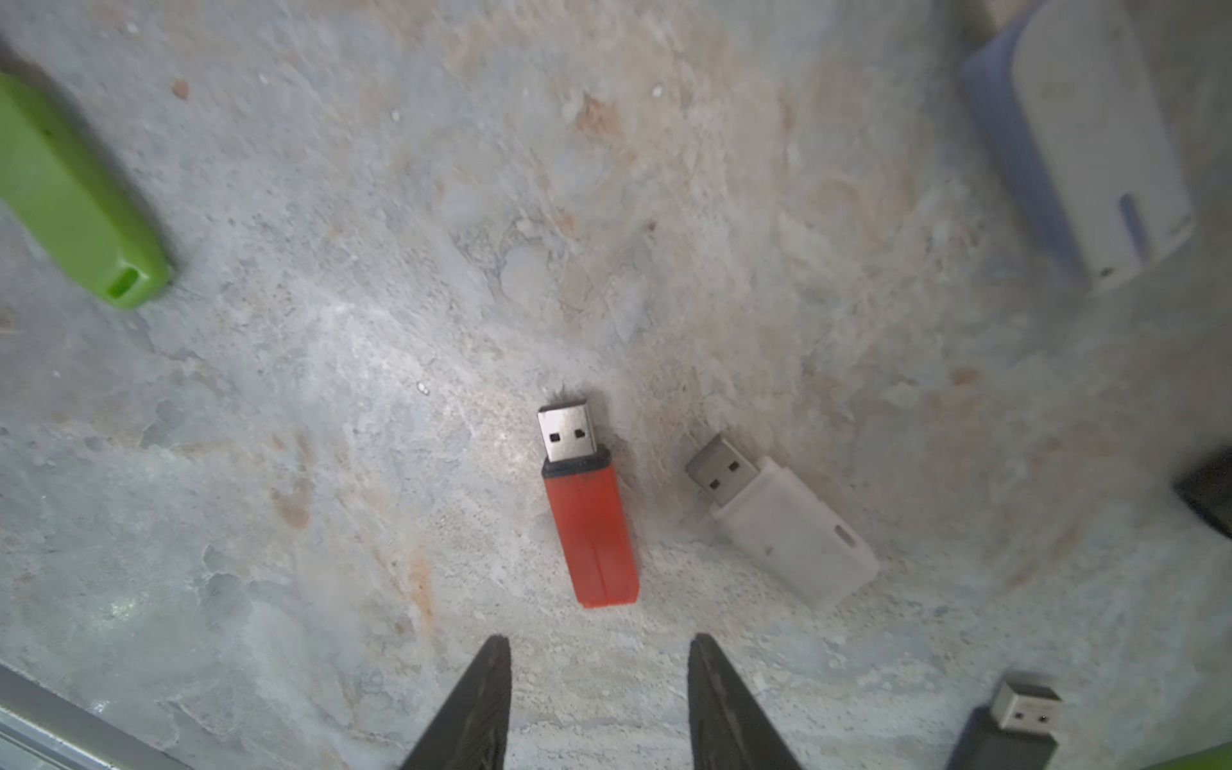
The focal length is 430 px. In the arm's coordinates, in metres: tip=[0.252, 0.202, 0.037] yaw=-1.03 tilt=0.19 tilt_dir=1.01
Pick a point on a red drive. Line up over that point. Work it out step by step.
Red drive: at (590, 525)
Going straight down, the gripper lands at: (608, 584)
Error right in the image ≈ -0.005 m
Error up in the image ≈ 0.016 m
Image right, in the arm's axes = (cos(yaw), sin(yaw)) = (cos(-1.03), sin(-1.03)) = (0.515, -0.857)
Image up, in the arm's axes = (-sin(yaw), cos(yaw)) = (0.857, 0.515)
Move = error right * image right + error up * image up = -0.005 * (0.515, -0.857) + 0.016 * (0.857, 0.515) = (0.011, 0.013) m
New position = tip + move = (0.252, 0.202) + (0.011, 0.013) = (0.263, 0.215) m
Distance to move = sqrt(0.011^2 + 0.013^2) = 0.017 m
Lined up already (within 0.02 m)? 0.017 < 0.02, so yes
